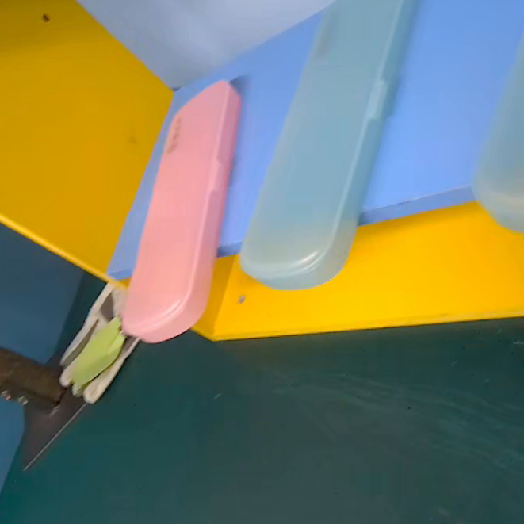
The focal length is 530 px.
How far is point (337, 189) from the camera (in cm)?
30.4
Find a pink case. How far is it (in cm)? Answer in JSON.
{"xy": [177, 250], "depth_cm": 38.4}
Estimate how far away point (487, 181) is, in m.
0.242
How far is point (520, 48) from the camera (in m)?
0.265
